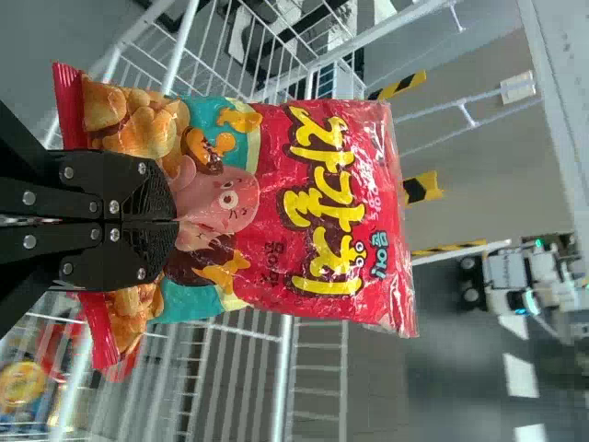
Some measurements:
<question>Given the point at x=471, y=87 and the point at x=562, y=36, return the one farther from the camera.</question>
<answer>the point at x=471, y=87</answer>
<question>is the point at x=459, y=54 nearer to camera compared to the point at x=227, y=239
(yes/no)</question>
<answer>no</answer>
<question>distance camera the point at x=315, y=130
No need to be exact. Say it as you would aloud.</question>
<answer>two hundred thirteen millimetres</answer>
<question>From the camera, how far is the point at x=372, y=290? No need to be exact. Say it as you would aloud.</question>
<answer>two hundred fifteen millimetres</answer>
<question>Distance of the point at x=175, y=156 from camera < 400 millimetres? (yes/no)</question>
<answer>yes</answer>
